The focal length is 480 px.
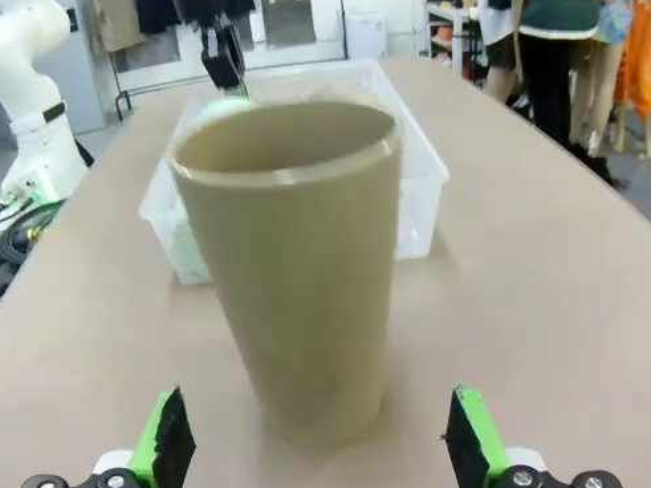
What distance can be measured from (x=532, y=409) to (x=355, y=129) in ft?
0.570

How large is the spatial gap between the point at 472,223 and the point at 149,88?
395.1 centimetres

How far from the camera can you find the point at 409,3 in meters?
3.598

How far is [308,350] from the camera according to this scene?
185 millimetres

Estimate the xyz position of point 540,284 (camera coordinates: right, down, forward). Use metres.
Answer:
(0.154, 0.028, 0.321)

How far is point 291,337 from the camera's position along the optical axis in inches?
7.08

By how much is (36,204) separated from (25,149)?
0.351 ft

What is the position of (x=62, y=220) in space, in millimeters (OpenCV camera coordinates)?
(-290, -28, 480)

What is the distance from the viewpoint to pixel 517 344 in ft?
0.910

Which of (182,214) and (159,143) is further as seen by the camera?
(159,143)

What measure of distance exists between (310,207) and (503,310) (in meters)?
0.208

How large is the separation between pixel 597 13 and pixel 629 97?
95.8 centimetres

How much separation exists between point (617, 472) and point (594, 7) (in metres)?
1.830

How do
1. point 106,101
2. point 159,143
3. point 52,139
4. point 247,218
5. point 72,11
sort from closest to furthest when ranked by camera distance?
1. point 247,218
2. point 159,143
3. point 52,139
4. point 72,11
5. point 106,101

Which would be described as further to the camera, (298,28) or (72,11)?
(298,28)

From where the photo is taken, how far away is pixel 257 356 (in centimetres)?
19.7

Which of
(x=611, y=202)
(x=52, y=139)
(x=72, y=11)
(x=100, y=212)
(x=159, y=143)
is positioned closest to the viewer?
(x=611, y=202)

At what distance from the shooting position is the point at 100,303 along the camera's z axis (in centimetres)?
35.1

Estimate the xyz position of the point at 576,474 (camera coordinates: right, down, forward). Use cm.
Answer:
(12.5, 11.2, 19.8)

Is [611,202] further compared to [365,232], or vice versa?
[611,202]

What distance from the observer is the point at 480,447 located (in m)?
0.102

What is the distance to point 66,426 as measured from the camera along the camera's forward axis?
0.251m

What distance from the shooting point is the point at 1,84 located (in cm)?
65.9
